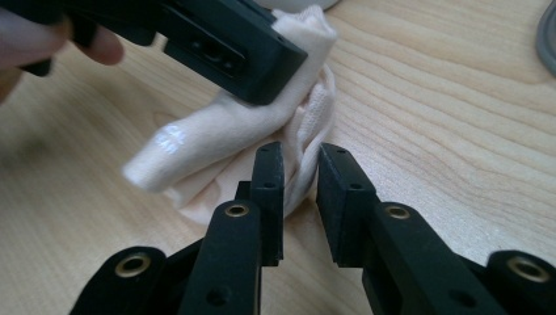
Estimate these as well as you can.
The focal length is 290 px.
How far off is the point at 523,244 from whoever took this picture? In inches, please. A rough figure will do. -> 4in
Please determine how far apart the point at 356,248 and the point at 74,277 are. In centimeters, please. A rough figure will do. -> 12cm
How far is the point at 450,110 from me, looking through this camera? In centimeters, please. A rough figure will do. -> 13cm
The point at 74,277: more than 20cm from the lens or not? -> no
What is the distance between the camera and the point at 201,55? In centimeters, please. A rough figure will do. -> 8cm
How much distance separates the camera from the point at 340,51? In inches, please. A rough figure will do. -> 6in
